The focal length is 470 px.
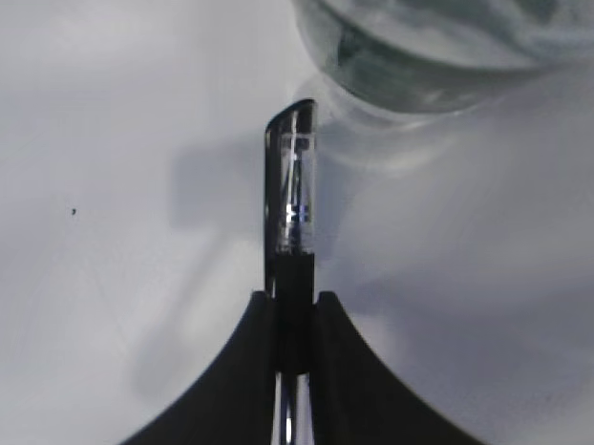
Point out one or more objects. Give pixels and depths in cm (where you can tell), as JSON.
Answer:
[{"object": "water bottle", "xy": [438, 52]}, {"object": "pen", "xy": [294, 201], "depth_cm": 11.7}]

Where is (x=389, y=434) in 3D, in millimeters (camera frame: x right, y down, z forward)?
(12, 28, 64)

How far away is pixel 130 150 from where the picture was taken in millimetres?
145

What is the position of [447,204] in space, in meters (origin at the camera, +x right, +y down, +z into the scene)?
(0.044, -0.005, 0.136)

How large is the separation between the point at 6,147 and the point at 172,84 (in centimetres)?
5.9

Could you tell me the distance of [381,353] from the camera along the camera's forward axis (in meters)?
0.145

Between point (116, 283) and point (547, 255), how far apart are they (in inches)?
5.15

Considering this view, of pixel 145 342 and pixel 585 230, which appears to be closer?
pixel 585 230

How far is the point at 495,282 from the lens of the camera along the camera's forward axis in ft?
0.452

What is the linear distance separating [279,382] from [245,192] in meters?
0.056

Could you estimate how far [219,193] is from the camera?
14.4 centimetres

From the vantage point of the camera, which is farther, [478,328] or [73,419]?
[73,419]

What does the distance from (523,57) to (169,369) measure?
0.141 meters

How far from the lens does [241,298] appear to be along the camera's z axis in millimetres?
147

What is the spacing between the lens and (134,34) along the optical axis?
0.140m

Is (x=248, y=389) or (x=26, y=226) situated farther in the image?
(x=26, y=226)

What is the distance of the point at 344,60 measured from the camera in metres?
0.132

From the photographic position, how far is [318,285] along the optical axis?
0.144 m
